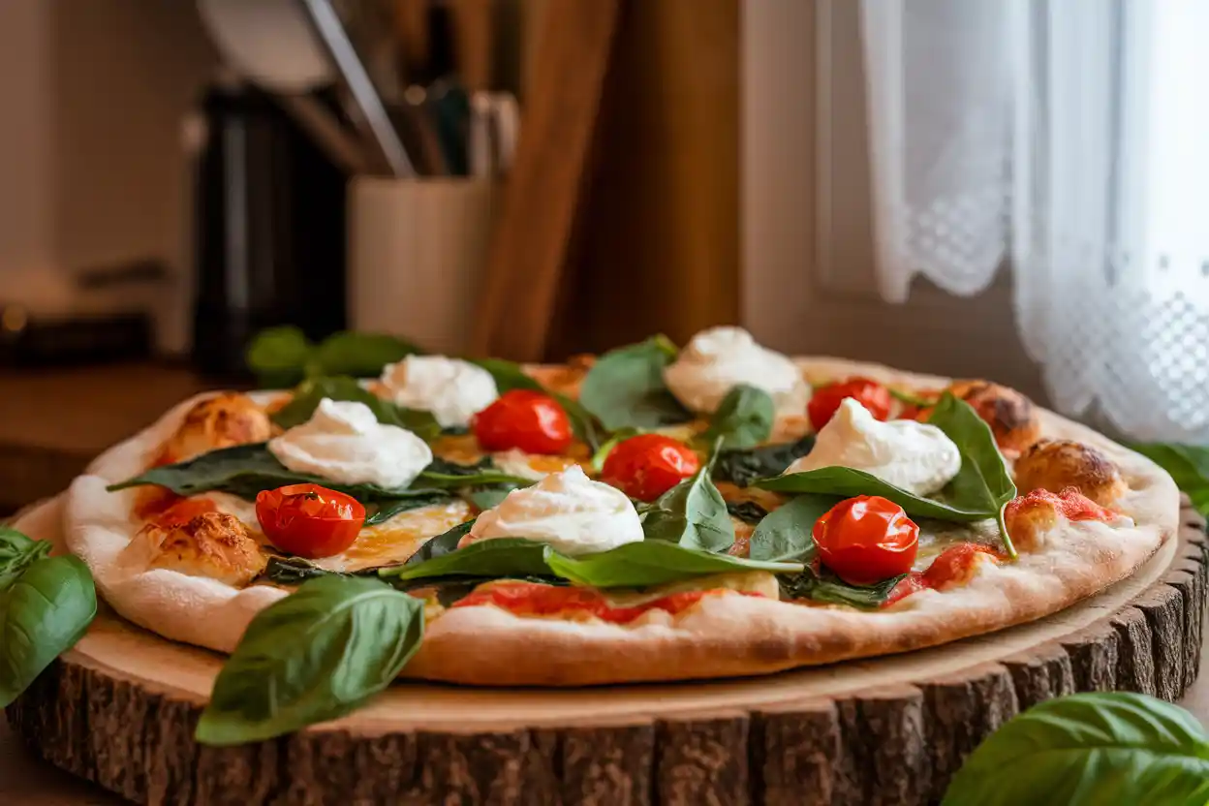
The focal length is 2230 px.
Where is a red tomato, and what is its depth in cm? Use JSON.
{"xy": [310, 519], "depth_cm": 66.3}
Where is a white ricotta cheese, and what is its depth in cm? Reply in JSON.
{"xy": [562, 516], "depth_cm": 62.4}
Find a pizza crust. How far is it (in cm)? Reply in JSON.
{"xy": [658, 636], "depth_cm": 57.7}
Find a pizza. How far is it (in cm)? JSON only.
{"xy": [625, 513], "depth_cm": 63.1}
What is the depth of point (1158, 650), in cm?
63.2
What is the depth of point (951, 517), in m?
0.680
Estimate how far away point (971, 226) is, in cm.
89.7
